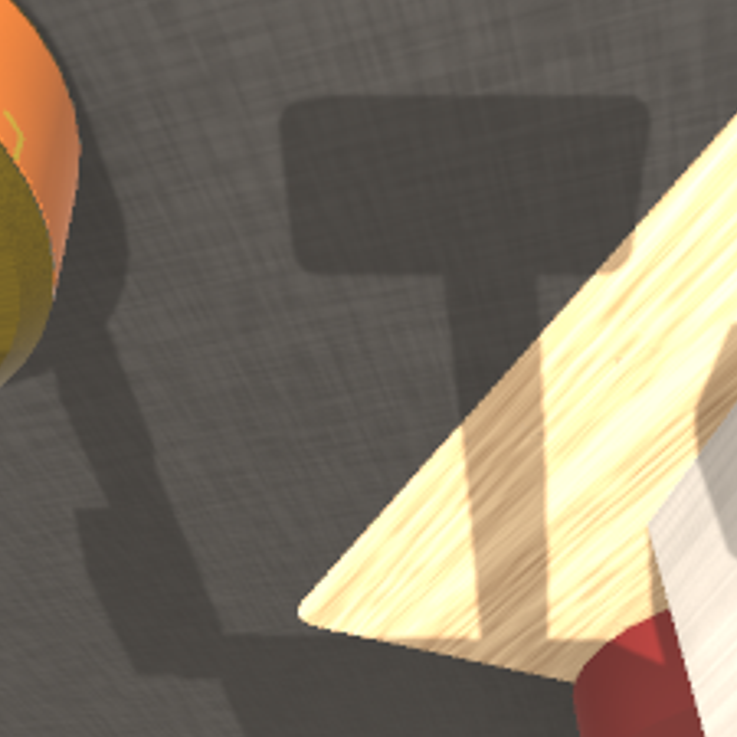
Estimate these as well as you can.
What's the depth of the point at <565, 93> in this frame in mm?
I'd say 169 millimetres.
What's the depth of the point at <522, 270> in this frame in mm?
I'd say 198 millimetres.
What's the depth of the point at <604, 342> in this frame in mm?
I'd say 214 millimetres.
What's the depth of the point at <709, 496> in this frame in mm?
I'd say 238 millimetres.
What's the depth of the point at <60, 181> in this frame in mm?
I'd say 150 millimetres.
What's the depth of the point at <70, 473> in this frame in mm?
I'd say 240 millimetres.
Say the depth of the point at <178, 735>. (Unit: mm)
I'd say 345 millimetres.
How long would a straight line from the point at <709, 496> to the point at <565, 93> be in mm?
Somewhere around 103 millimetres.
